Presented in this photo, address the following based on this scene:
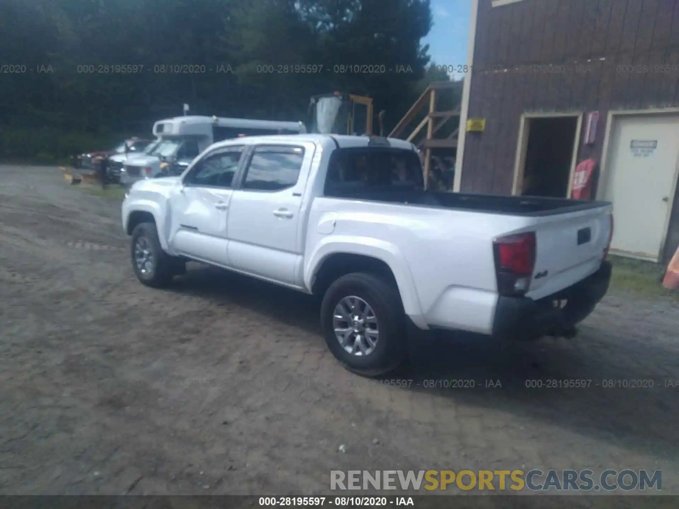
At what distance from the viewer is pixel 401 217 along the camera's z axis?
3848 millimetres

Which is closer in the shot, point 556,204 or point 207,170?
point 556,204

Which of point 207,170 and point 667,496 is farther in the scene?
point 207,170

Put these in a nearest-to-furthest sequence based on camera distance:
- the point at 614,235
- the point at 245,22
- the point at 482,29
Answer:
the point at 614,235 → the point at 482,29 → the point at 245,22

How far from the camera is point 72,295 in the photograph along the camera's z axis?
19.9 feet

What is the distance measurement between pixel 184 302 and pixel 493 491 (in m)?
4.08

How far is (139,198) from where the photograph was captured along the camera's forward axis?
259 inches

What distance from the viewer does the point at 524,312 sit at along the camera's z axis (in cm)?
340

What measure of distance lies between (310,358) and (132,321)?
6.45ft

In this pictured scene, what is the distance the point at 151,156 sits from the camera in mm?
15656

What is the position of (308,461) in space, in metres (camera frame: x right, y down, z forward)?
(-0.18, 1.23, 3.16)

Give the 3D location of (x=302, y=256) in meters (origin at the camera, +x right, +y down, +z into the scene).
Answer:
(-0.32, 0.02, 4.63)

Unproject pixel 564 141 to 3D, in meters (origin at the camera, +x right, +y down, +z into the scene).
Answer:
(4.77, -2.40, 11.28)

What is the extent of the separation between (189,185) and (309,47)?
1116 inches

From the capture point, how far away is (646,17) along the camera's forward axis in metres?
8.01

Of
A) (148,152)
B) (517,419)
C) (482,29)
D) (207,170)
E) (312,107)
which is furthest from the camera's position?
(148,152)

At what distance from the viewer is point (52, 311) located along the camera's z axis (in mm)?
5488

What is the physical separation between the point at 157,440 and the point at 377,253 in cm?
195

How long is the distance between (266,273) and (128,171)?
1232 centimetres

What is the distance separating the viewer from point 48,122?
36.3 m

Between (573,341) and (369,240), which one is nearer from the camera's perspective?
(369,240)

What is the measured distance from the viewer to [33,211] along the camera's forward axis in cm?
1189

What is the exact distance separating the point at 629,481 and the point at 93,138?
39023 mm
